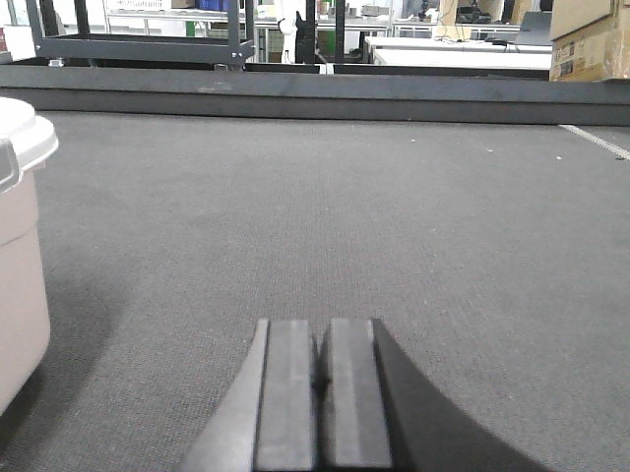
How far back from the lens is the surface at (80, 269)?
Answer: About 421 millimeters from the camera.
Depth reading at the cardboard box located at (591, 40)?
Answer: I'd estimate 953 millimeters.
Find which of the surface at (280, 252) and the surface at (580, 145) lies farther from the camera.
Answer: Looks like the surface at (580, 145).
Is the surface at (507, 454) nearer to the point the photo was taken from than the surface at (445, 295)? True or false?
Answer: true
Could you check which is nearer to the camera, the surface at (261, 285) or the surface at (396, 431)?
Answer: Going with the surface at (396, 431).
